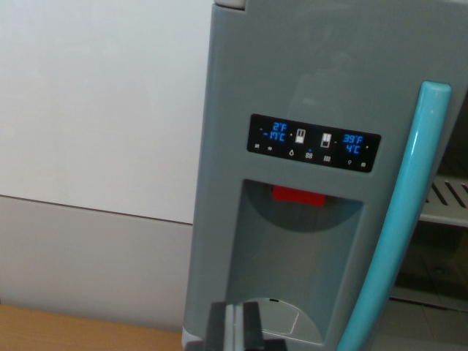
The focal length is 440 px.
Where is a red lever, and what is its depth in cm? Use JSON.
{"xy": [297, 195], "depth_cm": 32.4}
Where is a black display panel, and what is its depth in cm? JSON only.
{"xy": [314, 142], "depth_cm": 28.9}
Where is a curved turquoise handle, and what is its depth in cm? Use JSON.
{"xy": [406, 219], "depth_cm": 28.8}
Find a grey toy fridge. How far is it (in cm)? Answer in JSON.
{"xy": [321, 80], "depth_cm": 27.1}
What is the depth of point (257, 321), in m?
0.13
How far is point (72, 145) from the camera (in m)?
0.55
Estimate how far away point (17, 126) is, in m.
0.55
